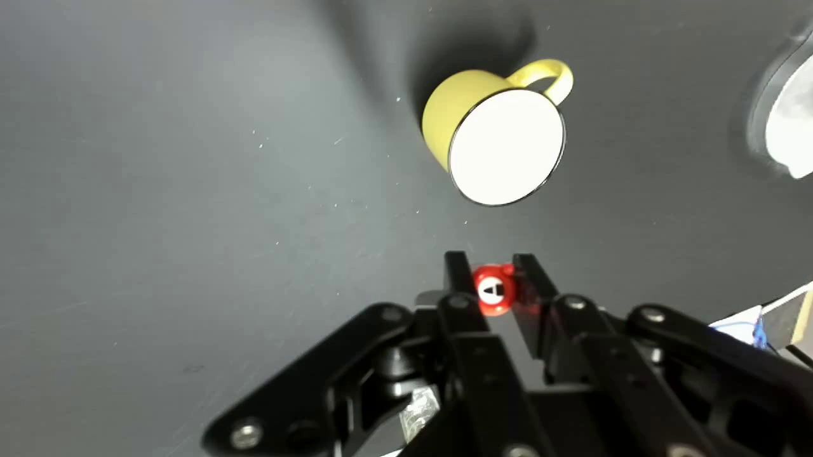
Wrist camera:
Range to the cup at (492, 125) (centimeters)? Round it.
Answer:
The cup at (492, 125) sits about 34cm away.
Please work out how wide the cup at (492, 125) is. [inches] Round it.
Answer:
4in
